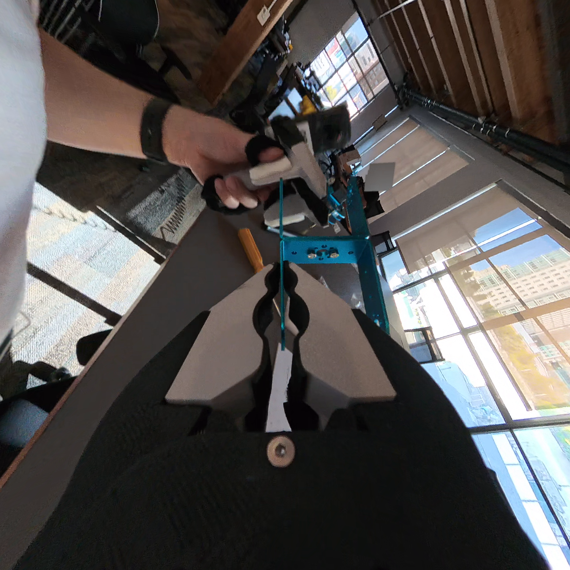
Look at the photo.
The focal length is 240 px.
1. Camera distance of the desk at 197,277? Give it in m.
0.254 meters
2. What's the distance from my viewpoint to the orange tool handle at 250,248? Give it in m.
0.331 meters
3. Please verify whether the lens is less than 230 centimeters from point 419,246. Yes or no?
no
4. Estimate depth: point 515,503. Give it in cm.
233.3 centimeters
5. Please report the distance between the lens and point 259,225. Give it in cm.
40.3 centimeters
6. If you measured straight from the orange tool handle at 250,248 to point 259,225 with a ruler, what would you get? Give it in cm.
8.8 centimeters
